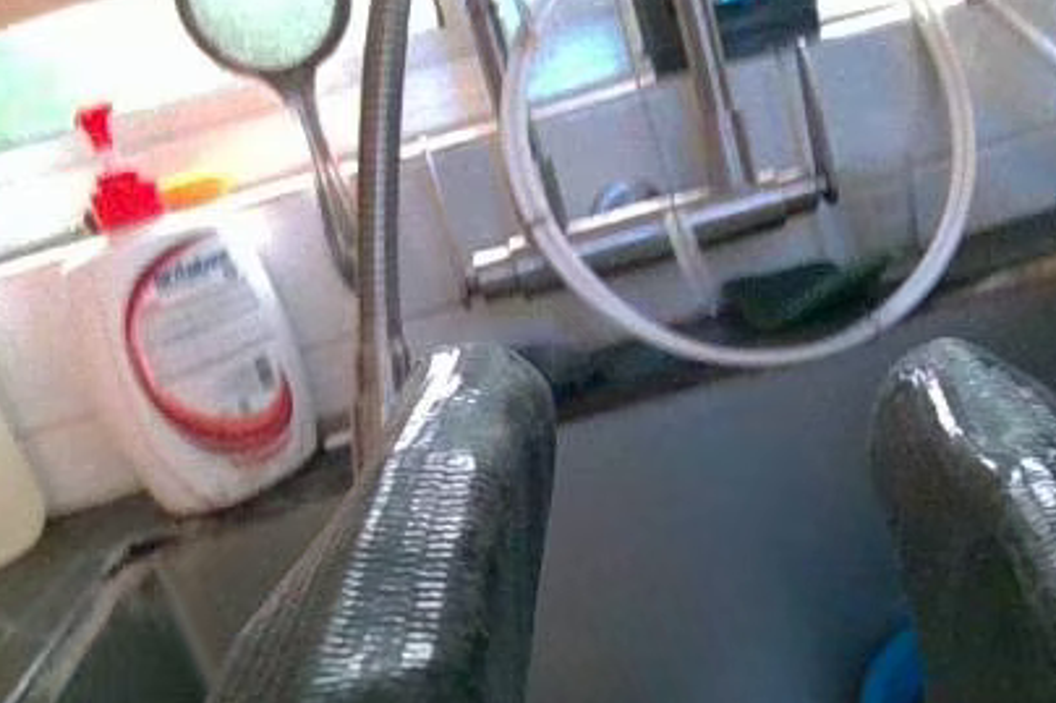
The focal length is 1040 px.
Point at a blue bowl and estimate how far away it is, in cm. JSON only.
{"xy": [892, 691], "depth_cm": 51.0}
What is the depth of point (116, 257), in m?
0.46
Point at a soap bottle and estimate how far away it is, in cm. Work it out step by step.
Position in the image: (192, 354)
Opposite edges: (102, 106), (241, 501)
Size in pixels = √((241 - 102)² + (501 - 106)²) = 419 px
True size ≈ 18.7 cm
Depth = focal length × true size / size in pixels = 1040 × 18.7 / 419 = 46.4 cm
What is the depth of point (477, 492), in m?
0.07
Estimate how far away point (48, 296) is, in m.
0.50
